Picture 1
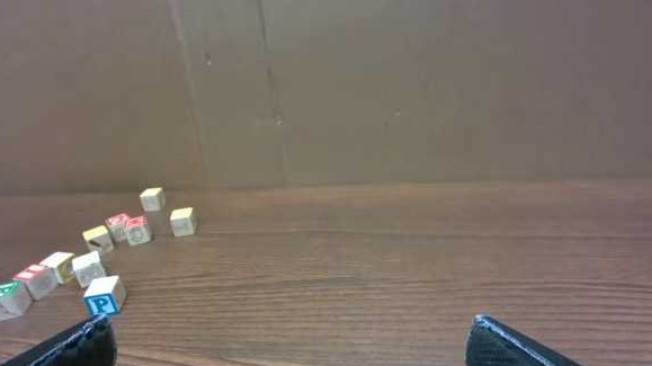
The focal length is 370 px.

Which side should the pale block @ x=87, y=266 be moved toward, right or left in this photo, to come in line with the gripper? right
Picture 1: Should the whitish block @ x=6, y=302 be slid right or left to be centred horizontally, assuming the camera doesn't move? right
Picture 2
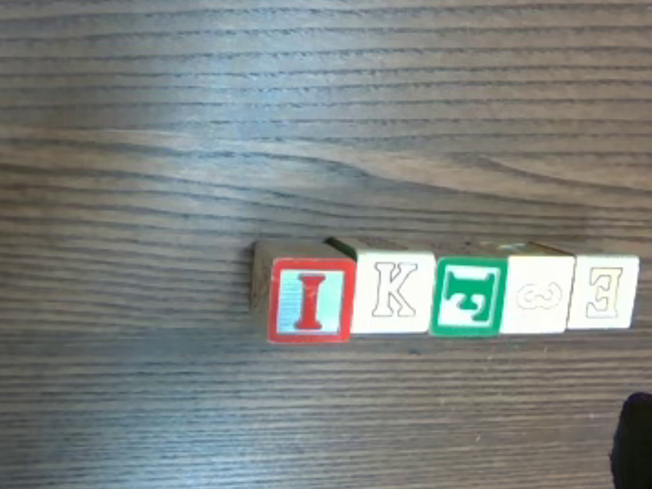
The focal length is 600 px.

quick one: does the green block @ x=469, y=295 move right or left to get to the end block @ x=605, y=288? right
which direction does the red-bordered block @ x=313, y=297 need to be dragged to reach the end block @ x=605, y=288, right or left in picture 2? right
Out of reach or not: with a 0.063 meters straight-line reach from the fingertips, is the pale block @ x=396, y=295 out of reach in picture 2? yes
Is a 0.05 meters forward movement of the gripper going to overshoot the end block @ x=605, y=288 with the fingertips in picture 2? no
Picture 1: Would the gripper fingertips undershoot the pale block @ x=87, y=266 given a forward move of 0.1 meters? yes
